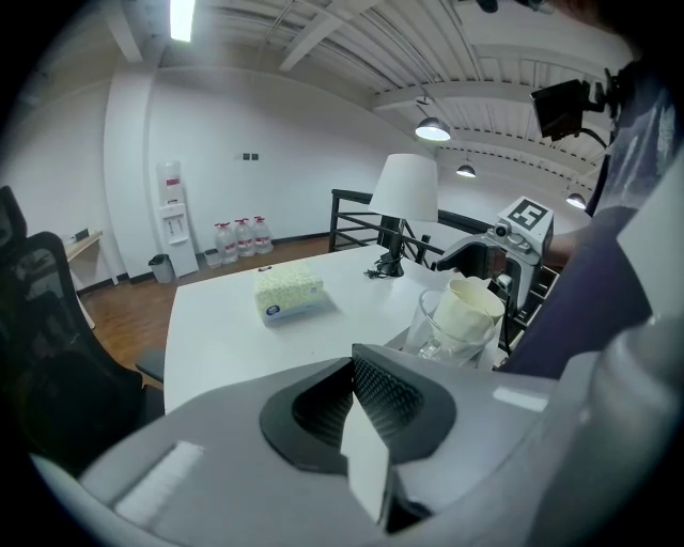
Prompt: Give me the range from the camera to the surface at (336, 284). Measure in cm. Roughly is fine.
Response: 45 cm

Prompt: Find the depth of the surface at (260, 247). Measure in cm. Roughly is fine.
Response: 222 cm

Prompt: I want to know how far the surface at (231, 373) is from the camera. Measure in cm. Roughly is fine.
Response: 19 cm

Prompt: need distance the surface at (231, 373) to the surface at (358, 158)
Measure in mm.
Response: 3325 mm

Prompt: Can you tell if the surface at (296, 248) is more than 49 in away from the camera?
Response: yes

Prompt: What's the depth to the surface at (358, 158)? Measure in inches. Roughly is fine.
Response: 104 in

